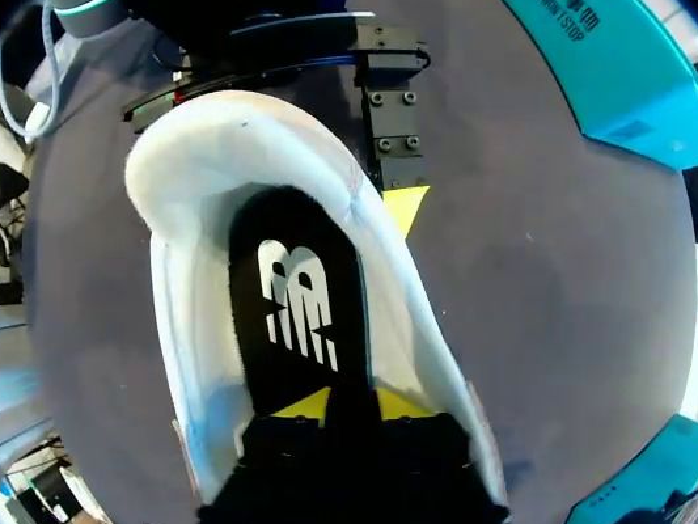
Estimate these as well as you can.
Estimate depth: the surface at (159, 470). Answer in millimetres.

~146 mm

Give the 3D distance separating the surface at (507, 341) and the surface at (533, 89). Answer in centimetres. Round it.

~21 cm

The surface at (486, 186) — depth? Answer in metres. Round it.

~0.16 m

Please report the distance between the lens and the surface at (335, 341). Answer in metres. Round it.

~0.11 m

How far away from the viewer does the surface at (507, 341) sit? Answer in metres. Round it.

~0.15 m

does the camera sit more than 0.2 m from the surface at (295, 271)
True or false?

false

